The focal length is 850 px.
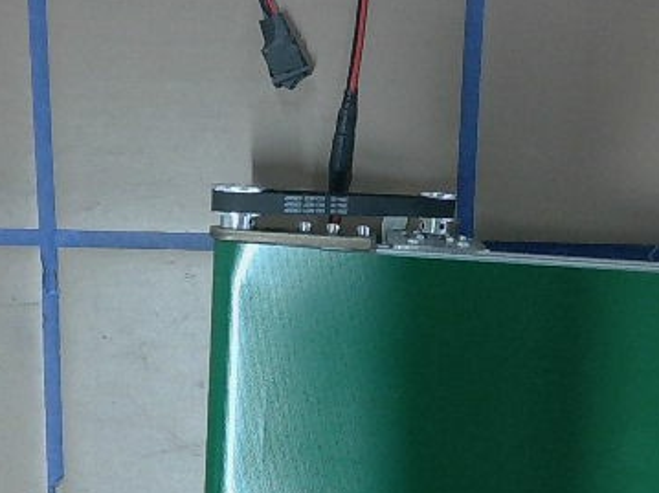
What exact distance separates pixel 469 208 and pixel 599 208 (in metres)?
0.07

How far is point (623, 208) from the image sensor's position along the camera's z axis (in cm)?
47.6

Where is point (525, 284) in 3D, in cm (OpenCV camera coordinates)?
(9.4, 1.9, 41.0)

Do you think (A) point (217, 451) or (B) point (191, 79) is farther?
(B) point (191, 79)

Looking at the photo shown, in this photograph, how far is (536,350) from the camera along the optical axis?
16.26 inches

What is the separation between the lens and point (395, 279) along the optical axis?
1.351ft

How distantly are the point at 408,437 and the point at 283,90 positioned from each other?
0.20 metres

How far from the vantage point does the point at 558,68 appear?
46.7 cm

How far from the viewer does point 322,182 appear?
0.48 meters

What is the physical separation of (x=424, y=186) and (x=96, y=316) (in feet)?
0.67

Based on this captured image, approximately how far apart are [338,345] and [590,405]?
0.414 feet

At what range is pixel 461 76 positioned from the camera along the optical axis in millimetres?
469

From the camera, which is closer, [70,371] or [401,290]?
[401,290]

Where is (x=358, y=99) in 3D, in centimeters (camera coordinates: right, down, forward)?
(1.6, -8.1, 47.3)

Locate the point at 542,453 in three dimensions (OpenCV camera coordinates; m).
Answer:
(0.105, 0.103, 0.419)

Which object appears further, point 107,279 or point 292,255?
point 107,279

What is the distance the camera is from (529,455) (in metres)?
0.42

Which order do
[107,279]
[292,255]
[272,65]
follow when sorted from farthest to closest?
[107,279] > [272,65] > [292,255]

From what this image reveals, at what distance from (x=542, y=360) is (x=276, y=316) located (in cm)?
13.1

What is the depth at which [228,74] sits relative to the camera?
0.47 m

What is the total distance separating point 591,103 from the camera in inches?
18.47

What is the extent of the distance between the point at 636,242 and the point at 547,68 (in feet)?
0.36

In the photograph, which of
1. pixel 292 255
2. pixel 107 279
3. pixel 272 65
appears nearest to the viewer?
pixel 292 255
